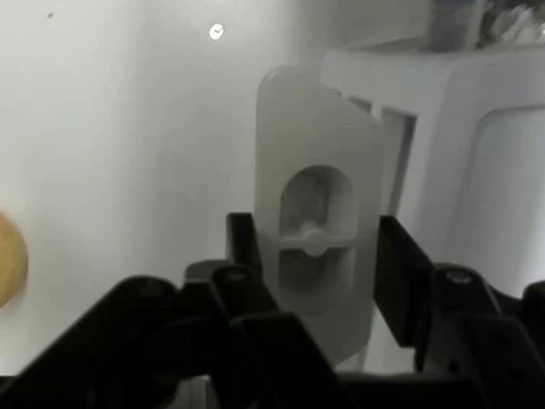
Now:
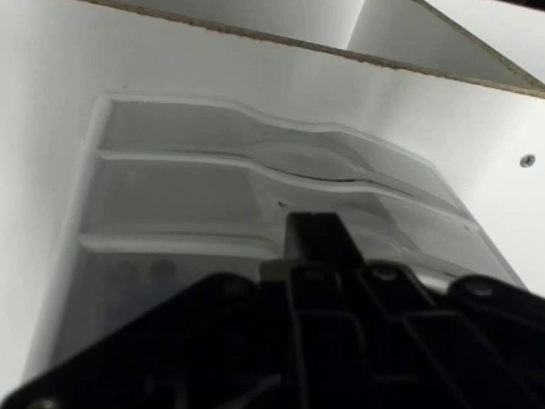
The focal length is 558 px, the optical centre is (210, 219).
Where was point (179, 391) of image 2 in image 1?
on the gripper
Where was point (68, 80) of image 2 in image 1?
[306, 47]
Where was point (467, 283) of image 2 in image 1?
on the gripper
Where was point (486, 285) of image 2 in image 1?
on the gripper
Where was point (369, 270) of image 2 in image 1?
on the gripper
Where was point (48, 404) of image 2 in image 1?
on the gripper
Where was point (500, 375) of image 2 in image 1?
on the gripper
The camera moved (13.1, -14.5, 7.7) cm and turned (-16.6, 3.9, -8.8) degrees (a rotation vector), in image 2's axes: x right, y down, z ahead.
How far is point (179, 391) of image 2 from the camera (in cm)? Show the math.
Match in image 1: it moves with the camera, so can't triangulate
Depth ≈ 11.0 cm
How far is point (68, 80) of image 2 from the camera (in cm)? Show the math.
Match in image 1: (306, 47)
Lens distortion: small
Corrected for the turn = (306, 47) rotated by (16.6, -3.9, 8.8) degrees = (320, -132)
Shift in x = 320 - 68 = 252 px
Pixels from centre = 320 - 210 = 110 px
Depth = (focal length × move right - pixels from centre × move ahead) / shift = (558 × 13.1 - 110 × 7.7) / 252 = (7309.8 - 847) / 252 = 6462.8 / 252 = 25.6 cm
